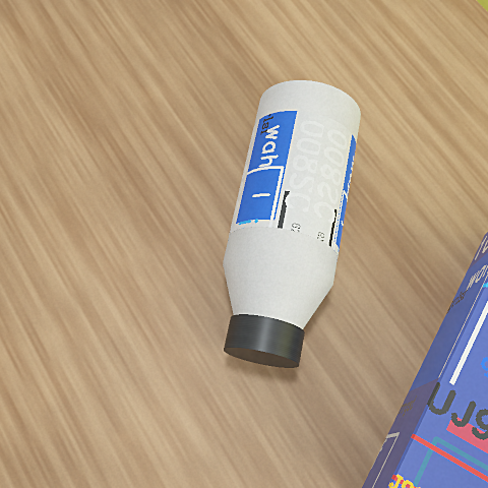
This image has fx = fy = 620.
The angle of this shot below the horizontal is 70°.
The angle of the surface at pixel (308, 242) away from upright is 66°.
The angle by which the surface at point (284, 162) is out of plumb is 75°.
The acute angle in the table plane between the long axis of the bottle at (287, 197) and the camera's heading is 12°.
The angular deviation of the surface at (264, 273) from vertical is 63°.
